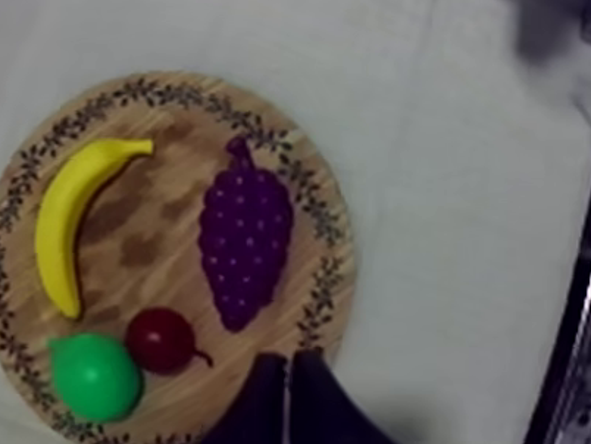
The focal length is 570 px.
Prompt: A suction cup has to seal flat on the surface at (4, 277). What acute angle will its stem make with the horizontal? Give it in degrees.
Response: 86

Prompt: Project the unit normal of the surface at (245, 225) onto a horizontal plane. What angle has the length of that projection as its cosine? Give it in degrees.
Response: 83

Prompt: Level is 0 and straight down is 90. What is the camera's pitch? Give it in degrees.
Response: 80

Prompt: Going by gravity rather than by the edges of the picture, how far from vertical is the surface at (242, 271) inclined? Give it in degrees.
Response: 64

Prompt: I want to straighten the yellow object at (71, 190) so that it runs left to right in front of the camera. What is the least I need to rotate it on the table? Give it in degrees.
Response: 67

